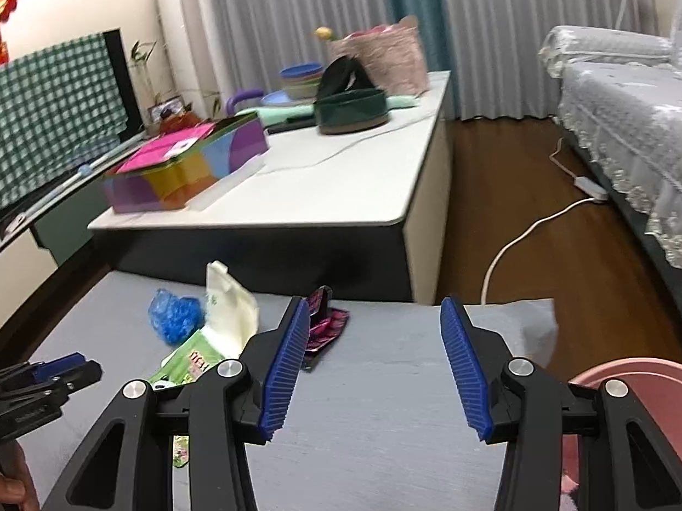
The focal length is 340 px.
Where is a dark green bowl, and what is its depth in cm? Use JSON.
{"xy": [353, 113], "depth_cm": 55.8}
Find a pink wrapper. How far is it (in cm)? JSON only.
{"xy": [325, 329], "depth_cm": 31.1}
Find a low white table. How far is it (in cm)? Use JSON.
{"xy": [320, 198], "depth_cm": 35.5}
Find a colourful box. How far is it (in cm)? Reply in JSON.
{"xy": [188, 171], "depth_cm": 40.6}
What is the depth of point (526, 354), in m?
0.255
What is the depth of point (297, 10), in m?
1.826
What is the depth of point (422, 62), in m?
0.792
